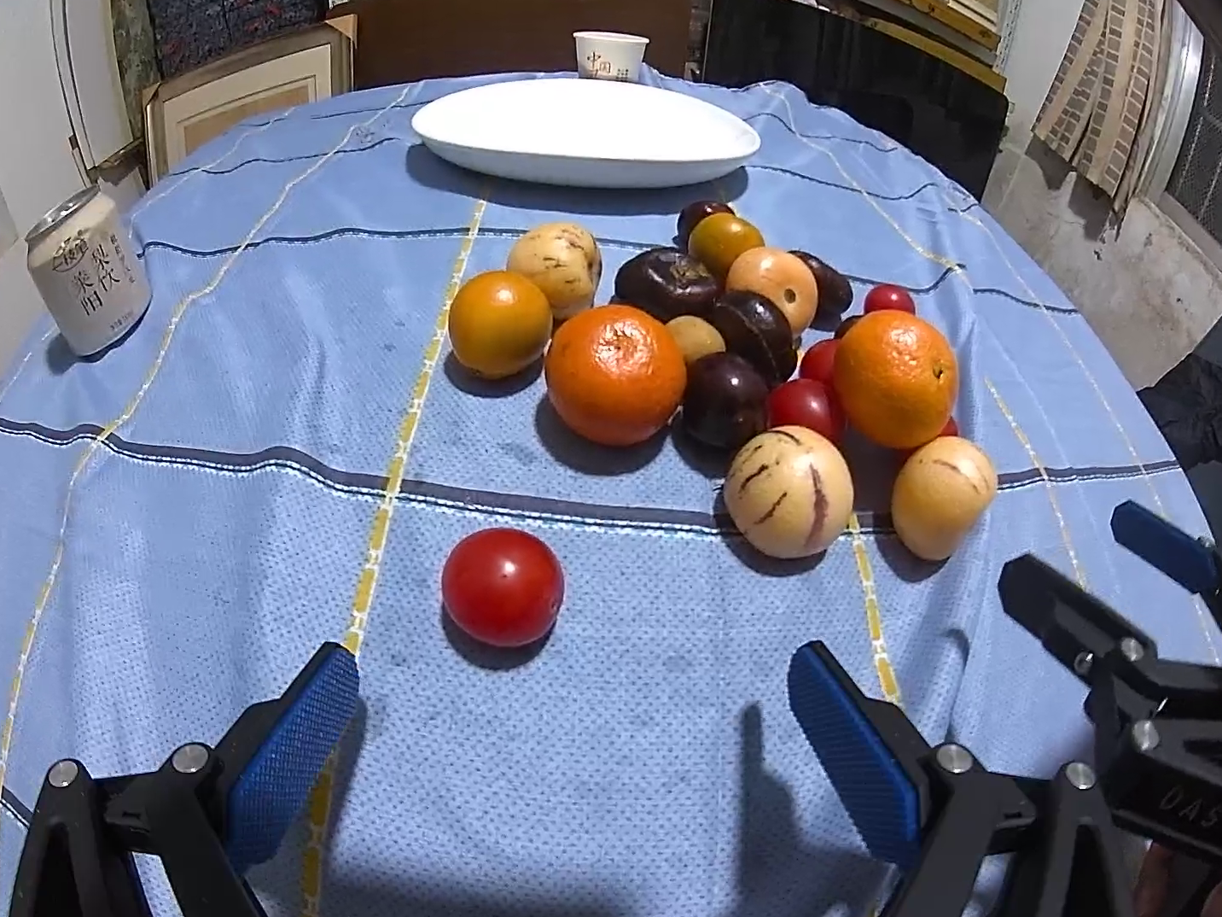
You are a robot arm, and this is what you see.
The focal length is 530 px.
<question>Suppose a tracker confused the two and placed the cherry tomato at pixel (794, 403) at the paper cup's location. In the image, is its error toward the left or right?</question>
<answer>left</answer>
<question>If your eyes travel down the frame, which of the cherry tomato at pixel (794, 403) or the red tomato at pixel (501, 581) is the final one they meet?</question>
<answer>the red tomato</answer>
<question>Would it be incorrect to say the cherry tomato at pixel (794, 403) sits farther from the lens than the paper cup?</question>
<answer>yes</answer>
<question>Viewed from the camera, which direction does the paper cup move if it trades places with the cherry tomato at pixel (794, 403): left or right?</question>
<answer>right</answer>
